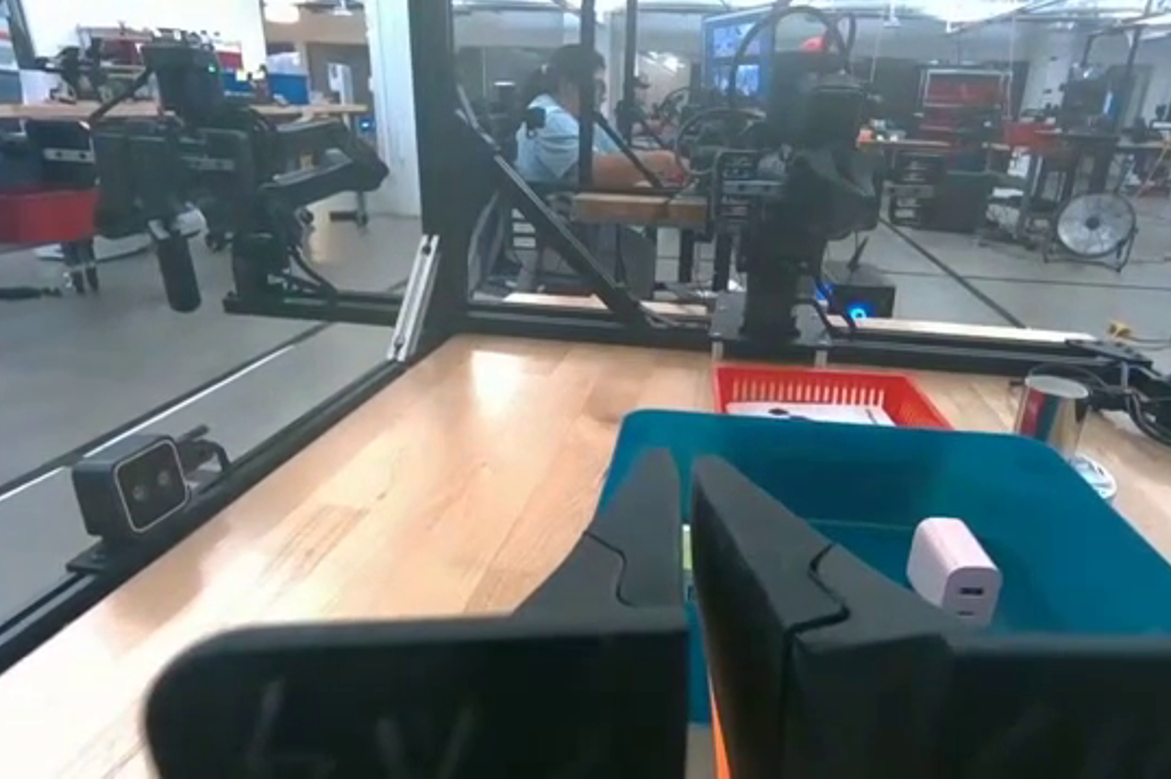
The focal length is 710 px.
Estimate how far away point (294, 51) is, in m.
3.70
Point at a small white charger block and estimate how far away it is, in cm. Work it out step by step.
Pixel: (954, 575)
Opposite edges: (913, 546), (1000, 589)
Span in pixels = sqrt((1000 - 913)^2 + (589 - 546)^2) = 97 px
Actual span: about 4.6 cm
Distance = focal length * actual span / span in pixels = 710 * 4.6 / 97 = 33.7 cm
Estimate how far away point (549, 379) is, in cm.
67.1
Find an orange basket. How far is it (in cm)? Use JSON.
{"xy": [747, 384], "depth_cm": 55.9}
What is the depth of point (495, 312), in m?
0.82
